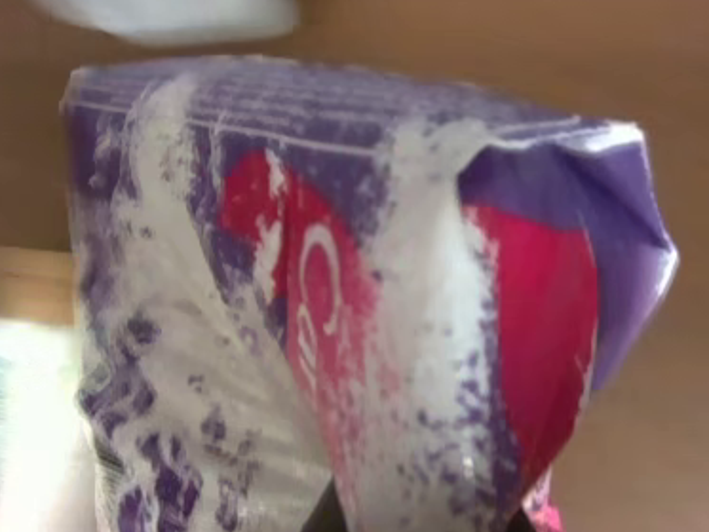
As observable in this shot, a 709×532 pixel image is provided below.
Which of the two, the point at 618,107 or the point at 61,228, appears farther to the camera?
the point at 61,228

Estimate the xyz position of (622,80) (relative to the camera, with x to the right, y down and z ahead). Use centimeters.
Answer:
(11.3, -7.8, 24.7)

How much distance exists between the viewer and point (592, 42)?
0.252 m

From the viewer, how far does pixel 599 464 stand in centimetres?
23.5

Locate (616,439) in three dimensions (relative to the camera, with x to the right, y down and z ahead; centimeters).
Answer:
(10.2, 6.8, 23.4)

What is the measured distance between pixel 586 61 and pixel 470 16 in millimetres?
55

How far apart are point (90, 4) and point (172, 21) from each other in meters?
0.033

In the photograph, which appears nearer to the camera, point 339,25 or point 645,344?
point 645,344

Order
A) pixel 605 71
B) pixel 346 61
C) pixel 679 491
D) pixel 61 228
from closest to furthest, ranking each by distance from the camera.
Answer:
1. pixel 679 491
2. pixel 605 71
3. pixel 346 61
4. pixel 61 228

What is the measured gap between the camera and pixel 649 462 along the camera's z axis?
0.758 ft

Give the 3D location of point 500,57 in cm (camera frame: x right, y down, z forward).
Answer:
(6.4, -9.0, 26.0)

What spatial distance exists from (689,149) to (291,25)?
18.2 centimetres

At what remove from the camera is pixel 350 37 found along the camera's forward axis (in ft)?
0.905

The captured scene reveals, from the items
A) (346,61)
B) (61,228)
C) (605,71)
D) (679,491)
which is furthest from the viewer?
(61,228)

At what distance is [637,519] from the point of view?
0.754 ft

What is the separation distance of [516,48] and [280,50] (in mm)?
107

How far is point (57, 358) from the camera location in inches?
9.65

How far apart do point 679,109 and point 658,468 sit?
0.473 ft

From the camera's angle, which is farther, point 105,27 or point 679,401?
point 105,27

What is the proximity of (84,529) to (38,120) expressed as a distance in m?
0.186

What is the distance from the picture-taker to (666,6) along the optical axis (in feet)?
0.808

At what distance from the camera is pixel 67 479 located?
10.10 inches

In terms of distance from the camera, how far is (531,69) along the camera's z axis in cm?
25.6
